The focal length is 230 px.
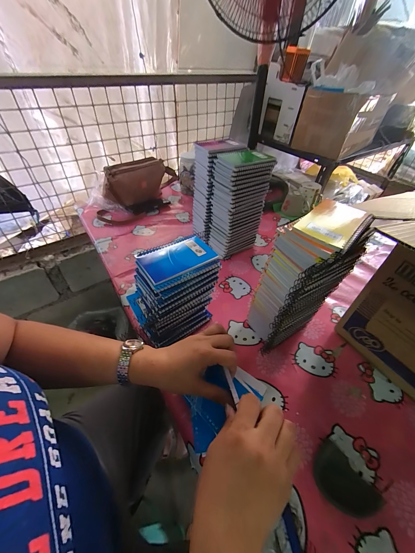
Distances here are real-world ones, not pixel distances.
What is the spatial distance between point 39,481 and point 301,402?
16.08 inches

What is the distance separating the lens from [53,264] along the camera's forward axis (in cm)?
99.4

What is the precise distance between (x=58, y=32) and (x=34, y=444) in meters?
2.021

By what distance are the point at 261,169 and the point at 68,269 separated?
0.933 meters

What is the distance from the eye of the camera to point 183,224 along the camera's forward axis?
85.3 cm

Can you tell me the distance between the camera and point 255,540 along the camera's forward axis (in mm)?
183

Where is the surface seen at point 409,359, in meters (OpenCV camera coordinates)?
(0.365, 0.151, 0.414)

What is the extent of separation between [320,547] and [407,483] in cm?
17.1

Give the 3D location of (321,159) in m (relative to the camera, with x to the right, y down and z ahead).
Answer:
(0.473, -0.488, 0.949)

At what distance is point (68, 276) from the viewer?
1.061 m

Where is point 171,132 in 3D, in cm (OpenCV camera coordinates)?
(-15.8, -64.1, 101.5)

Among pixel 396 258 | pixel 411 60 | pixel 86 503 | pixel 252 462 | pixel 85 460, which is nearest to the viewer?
pixel 252 462

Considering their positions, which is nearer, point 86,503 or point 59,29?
point 86,503

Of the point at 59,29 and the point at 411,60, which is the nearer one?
the point at 411,60

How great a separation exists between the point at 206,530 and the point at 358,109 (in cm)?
114.0

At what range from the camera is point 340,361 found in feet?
1.618

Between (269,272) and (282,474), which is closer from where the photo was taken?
(282,474)

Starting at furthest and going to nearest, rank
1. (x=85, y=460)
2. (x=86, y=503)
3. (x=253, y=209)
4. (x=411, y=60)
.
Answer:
(x=411, y=60), (x=253, y=209), (x=85, y=460), (x=86, y=503)

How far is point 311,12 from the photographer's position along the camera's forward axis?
550 millimetres

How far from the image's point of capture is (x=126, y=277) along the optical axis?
25.42 inches

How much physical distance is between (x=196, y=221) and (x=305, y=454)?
0.663 metres

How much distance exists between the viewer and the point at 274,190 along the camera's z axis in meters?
1.104

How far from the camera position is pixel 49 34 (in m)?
1.294
